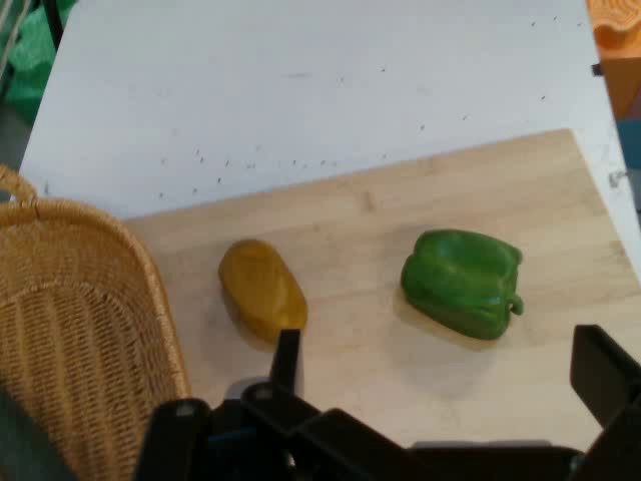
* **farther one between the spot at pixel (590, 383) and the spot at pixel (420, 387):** spot at pixel (420, 387)
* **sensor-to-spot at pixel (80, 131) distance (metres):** 0.654
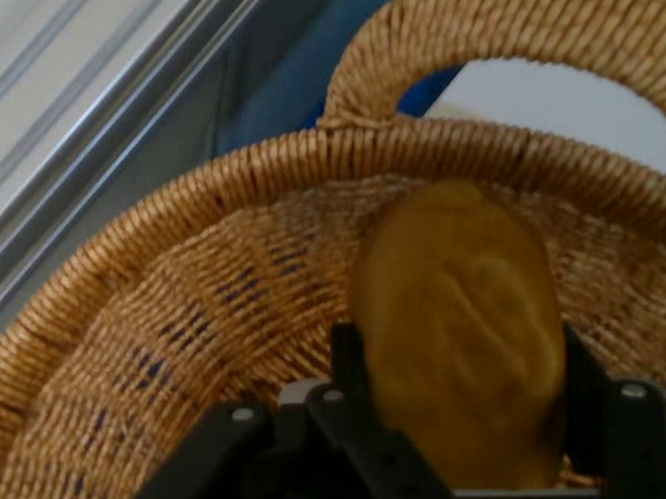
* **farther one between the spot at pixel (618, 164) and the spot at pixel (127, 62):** spot at pixel (127, 62)
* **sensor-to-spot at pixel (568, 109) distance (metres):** 0.313
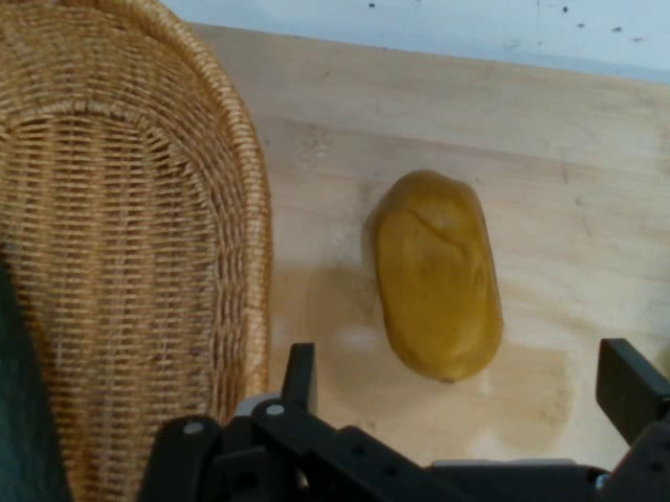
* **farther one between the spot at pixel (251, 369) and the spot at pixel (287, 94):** spot at pixel (287, 94)
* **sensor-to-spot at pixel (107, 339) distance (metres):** 0.324
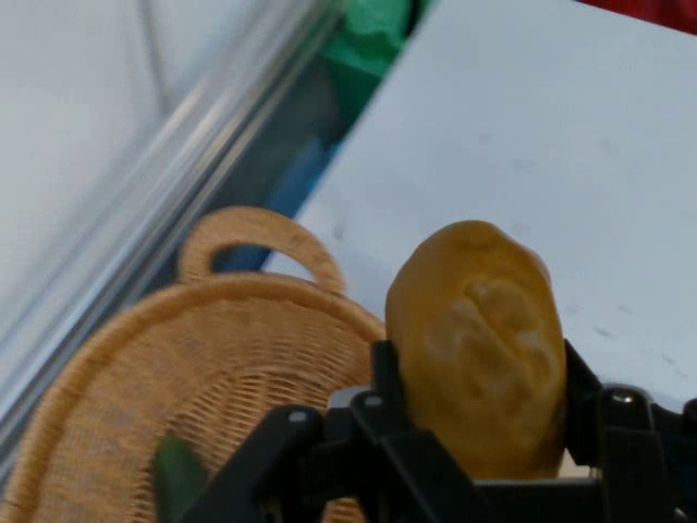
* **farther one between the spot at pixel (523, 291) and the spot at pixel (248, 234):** spot at pixel (248, 234)
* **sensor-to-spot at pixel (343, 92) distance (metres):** 0.791
